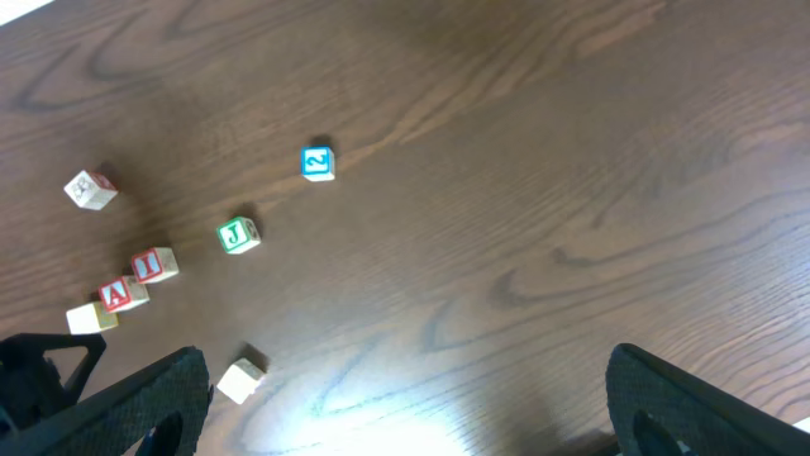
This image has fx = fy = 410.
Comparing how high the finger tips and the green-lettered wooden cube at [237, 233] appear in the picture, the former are lower.
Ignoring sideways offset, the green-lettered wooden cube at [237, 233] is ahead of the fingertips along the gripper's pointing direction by 316 millimeters.
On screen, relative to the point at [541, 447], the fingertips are higher.
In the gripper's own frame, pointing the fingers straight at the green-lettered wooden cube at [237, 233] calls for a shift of 175 millimeters to the left and 115 millimeters down.
